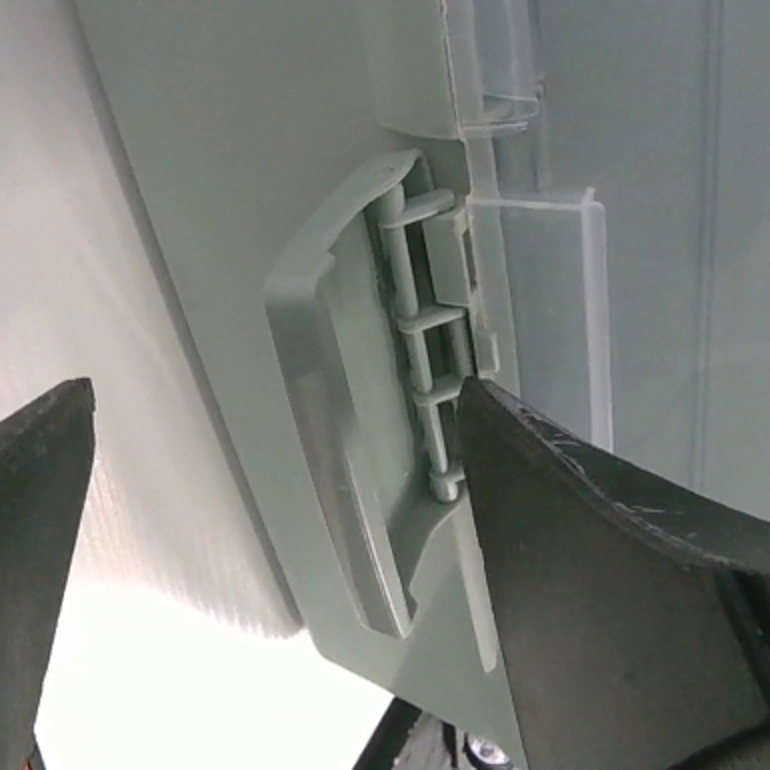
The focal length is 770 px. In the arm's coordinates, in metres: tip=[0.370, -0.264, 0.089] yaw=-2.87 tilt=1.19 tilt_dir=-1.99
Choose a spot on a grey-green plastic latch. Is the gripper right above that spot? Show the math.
Grey-green plastic latch: at (373, 355)
Going straight down, the gripper lands at: (11, 358)
Offset right in the picture ~ 0.018 m
Offset up in the picture ~ 0.006 m
Picture right, in the arm's axes = (cos(yaw), sin(yaw)) = (cos(-2.87), sin(-2.87)) = (-0.963, -0.268)
Picture up, in the arm's axes = (-sin(yaw), cos(yaw)) = (0.268, -0.963)
Move = offset right * picture right + offset up * picture up = 0.018 * (-0.963, -0.268) + 0.006 * (0.268, -0.963) = (-0.016, -0.011) m
Target = tip + move = (0.370, -0.264) + (-0.016, -0.011) = (0.354, -0.275) m
Distance to move = sqrt((-0.016)**2 + (-0.011)**2) = 0.019 m
Lined up (within 0.02 m)? 0.019 < 0.02, so yes
